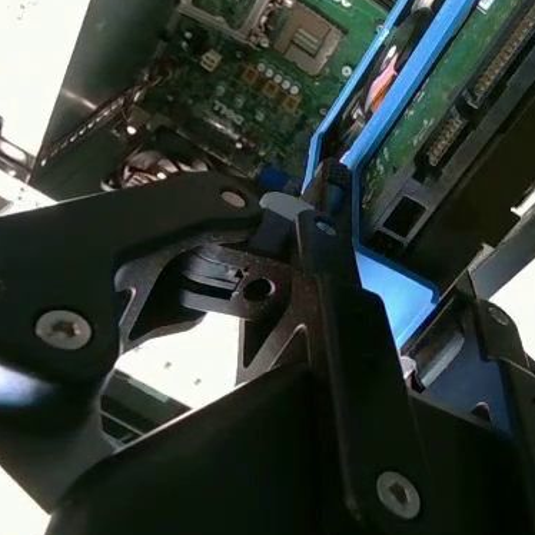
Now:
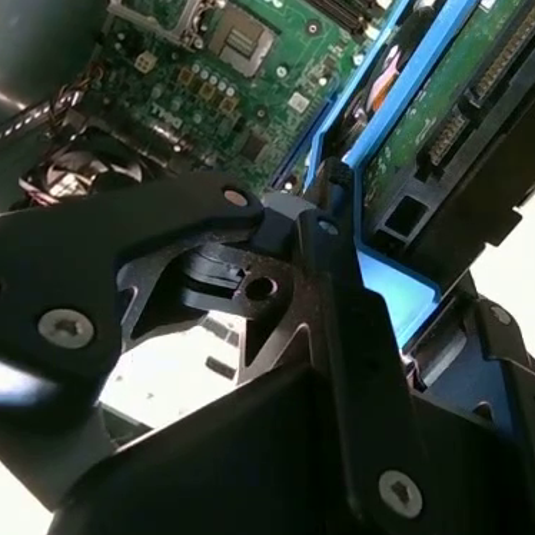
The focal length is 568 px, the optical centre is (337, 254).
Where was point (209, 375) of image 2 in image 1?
hidden
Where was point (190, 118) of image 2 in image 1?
[253, 115]
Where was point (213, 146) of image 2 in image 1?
[274, 143]
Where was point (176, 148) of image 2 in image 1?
[238, 144]
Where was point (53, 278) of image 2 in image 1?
on the gripper
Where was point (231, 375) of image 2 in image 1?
hidden
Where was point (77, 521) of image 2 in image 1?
on the gripper
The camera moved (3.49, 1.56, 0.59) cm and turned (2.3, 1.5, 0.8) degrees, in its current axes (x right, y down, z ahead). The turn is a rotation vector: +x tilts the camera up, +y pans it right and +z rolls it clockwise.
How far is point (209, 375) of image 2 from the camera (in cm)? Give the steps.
Match in image 1: hidden, so can't triangulate
Depth by eye ≈ 41.5 cm
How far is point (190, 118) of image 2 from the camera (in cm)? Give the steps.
Match in image 1: (253, 115)
Lens distortion: small
Corrected for the turn = (253, 115) rotated by (-2.3, -1.5, -0.8) degrees = (237, 140)
Shift in x = 237 - 190 = 47 px
Pixels from centre = 237 - 337 = -100 px
Depth = (focal length × move right - pixels from centre × move ahead) / shift = (568 × 3.49 - (-100) × 0.59) / 47 = (1982.32 - (-59)) / 47 = 2041.32 / 47 = 43.4 cm
